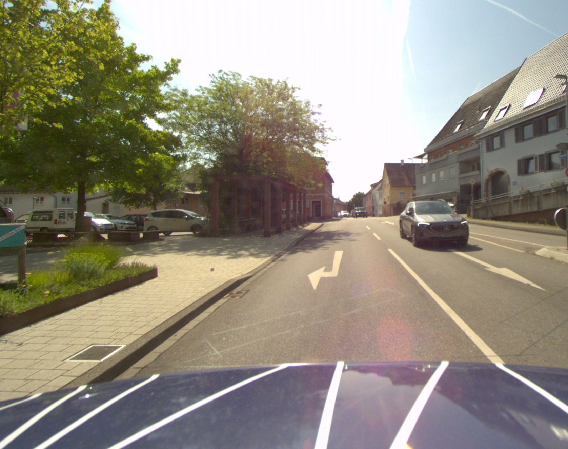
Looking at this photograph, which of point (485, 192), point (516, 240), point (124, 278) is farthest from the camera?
point (485, 192)

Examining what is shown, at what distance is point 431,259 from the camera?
8.17m

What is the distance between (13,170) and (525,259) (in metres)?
15.0

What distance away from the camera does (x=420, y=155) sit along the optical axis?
40.8 metres

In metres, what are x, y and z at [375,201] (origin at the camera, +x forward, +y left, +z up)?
(68.76, -21.60, 5.38)

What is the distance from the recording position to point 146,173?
12.5 metres

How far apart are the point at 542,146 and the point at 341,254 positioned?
21.4m

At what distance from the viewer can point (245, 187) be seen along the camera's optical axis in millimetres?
18948

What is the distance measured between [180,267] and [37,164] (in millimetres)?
6211

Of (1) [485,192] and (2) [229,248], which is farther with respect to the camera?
(1) [485,192]

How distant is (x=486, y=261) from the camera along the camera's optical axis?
24.0 ft

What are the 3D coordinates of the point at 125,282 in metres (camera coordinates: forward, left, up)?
(6.15, 2.69, -1.00)

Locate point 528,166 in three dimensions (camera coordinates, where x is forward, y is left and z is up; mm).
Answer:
(21691, -19985, 4709)

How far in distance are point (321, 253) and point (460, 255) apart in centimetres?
452

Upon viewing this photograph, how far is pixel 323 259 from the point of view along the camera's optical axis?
9.57m

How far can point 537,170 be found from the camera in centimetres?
2049

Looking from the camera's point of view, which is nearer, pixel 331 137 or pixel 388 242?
pixel 388 242

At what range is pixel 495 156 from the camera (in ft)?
82.4

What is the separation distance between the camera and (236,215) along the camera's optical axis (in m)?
18.1

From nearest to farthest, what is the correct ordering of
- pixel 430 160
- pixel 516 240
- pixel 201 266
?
pixel 201 266 < pixel 516 240 < pixel 430 160

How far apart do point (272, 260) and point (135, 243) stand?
614cm

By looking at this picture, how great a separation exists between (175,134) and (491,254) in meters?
15.4

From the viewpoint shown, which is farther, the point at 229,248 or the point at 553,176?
the point at 553,176
